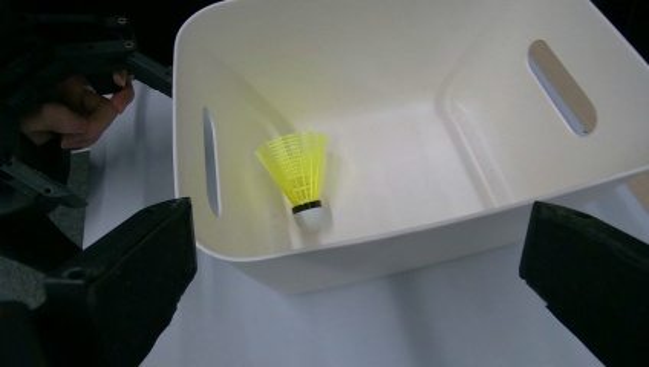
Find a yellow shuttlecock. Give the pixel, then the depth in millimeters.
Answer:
(299, 173), 278 millimeters

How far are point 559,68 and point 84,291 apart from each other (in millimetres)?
444

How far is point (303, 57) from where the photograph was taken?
281mm

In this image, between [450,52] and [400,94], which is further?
[400,94]

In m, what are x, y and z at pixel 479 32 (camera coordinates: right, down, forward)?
(0.136, -0.132, 0.289)

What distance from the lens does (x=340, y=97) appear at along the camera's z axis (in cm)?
32.9

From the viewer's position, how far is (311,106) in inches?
12.94

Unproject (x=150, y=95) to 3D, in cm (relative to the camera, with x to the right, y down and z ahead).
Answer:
(-19.9, -10.1, 38.1)

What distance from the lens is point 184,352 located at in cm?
26.4

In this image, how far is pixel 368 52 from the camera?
0.964 feet

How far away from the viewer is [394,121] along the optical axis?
0.349 metres

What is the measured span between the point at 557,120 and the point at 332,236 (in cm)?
19.9

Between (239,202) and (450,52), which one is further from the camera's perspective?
(450,52)

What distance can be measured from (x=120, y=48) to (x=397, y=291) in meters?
0.278

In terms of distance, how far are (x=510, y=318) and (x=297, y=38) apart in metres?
0.280

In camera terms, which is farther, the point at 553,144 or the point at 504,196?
the point at 504,196

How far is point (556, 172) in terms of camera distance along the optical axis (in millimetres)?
255

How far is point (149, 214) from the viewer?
7.6cm
